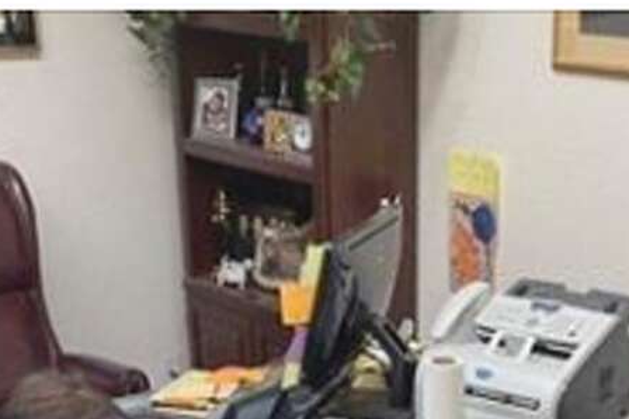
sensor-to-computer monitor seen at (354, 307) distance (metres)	2.20
